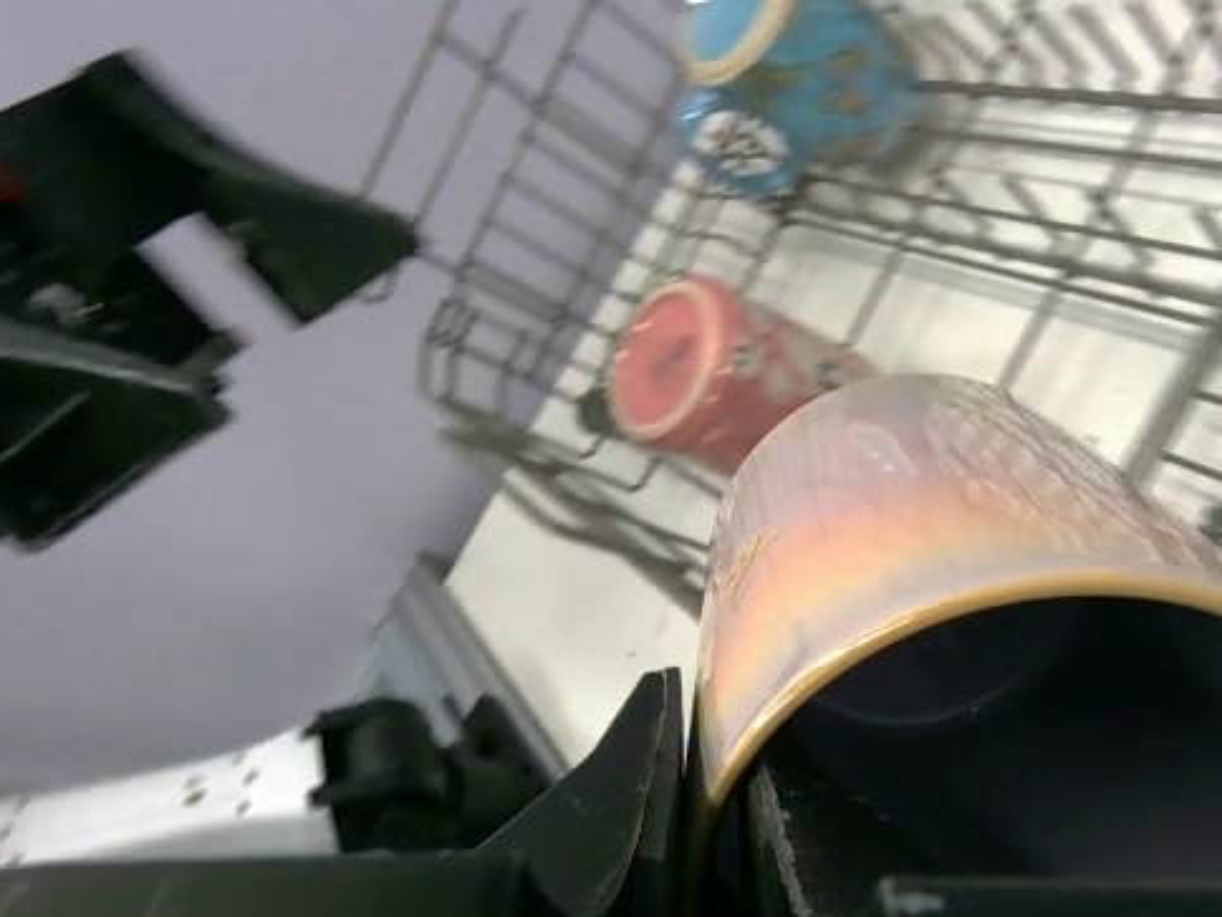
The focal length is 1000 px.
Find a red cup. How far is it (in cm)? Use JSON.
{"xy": [710, 375], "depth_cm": 43.1}
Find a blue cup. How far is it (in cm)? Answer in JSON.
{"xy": [786, 46], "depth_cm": 50.1}
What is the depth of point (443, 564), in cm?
87.2
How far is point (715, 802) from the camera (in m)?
0.099
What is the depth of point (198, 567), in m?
0.778
